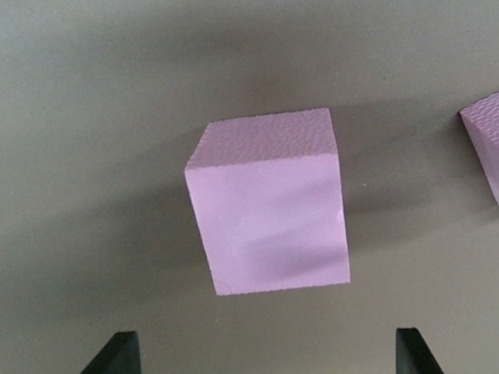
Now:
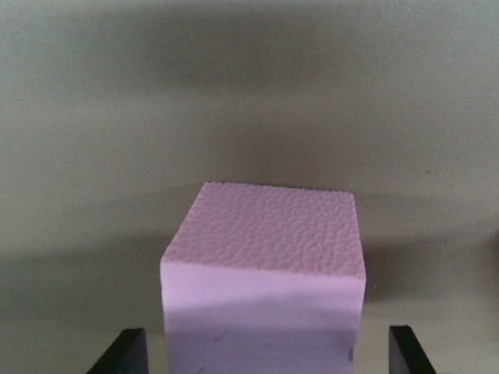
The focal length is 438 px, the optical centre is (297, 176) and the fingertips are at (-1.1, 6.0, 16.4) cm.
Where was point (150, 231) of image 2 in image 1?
[173, 173]
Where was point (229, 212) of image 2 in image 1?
[230, 136]
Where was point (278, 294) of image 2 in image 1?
[275, 179]
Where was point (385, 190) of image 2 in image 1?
[354, 101]
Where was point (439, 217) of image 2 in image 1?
[403, 115]
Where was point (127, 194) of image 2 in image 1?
[150, 145]
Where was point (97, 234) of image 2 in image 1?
[132, 185]
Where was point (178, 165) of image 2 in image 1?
[186, 115]
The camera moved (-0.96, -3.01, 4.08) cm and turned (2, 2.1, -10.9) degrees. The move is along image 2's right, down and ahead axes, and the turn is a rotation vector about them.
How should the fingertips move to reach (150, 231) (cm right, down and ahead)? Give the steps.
Same point in image 1: (173, 173)
Lens distortion: small
Without the rotation = (173, 173) rotated by (-2, -2.1, 10.9) degrees = (157, 163)
Shift in y = 163 - 231 = -68 px
Pixels from centre = 163 - 176 = -13 px
Depth = (focal length * move down - pixels from centre * move ahead) / shift = (438 * (-3.01) - (-13) * 4.08) / (-68) = (-1318.38 - (-53.04)) / (-68) = -1265.34 / (-68) = 18.6 cm
Right of the camera = (x - centre x) * depth / focal length = (150 - 297) * 18.6 / 438 = -6.2 cm
Down from the camera = (y - centre y) * depth / focal length = (231 - 176) * 18.6 / 438 = 2.3 cm
From the fingertips = (right, down, depth) - fingertips = (-6.2, 2.3, 18.6) - (-1.1, 6.0, 16.4) = (-5.1, -3.7, 2.2) cm
Between the fingers? no
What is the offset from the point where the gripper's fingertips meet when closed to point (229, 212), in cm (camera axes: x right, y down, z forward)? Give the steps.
Same point in image 1: (230, 136)
Lens distortion: small
Without the rotation = (230, 136) rotated by (-2, -2.1, 10.9) degrees = (221, 138)
Shift in y = 138 - 212 = -74 px
Pixels from centre = 138 - 176 = -38 px
Depth = (focal length * move down - pixels from centre * move ahead) / shift = (438 * (-3.01) - (-38) * 4.08) / (-74) = (-1318.38 - (-155.04)) / (-74) = -1163.34 / (-74) = 15.7 cm
Right of the camera = (x - centre x) * depth / focal length = (229 - 297) * 15.7 / 438 = -2.4 cm
Down from the camera = (y - centre y) * depth / focal length = (212 - 176) * 15.7 / 438 = 1.3 cm
From the fingertips = (right, down, depth) - fingertips = (-2.4, 1.3, 15.7) - (-1.1, 6.0, 16.4) = (-1.3, -4.7, -0.7) cm
Between the fingers? no
